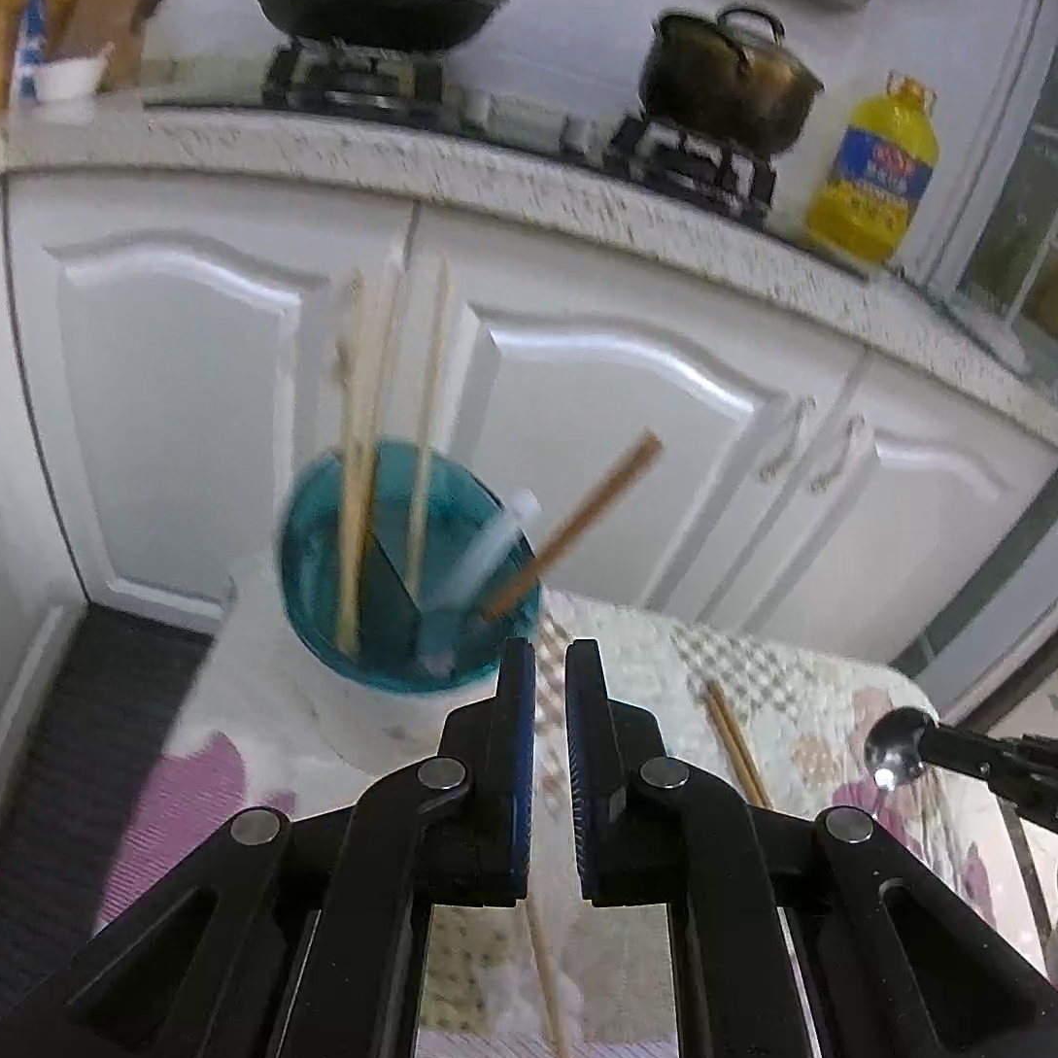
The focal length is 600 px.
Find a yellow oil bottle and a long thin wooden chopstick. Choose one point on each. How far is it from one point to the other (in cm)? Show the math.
Yellow oil bottle: pixel (863, 208), depth ≈ 78.2 cm
Long thin wooden chopstick: pixel (647, 449), depth ≈ 25.9 cm
Offset in the image plane ≈ 67.0 cm
Depth offset = 78.2 - 25.9 = 52.3 cm
Straight-line distance = sqrt(offset in the image plane^2 + depth offset^2) = sqrt(67.0^2 + 52.3^2) = 85.0 cm
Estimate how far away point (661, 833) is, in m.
0.075
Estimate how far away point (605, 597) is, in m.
0.745
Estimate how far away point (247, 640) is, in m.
0.335
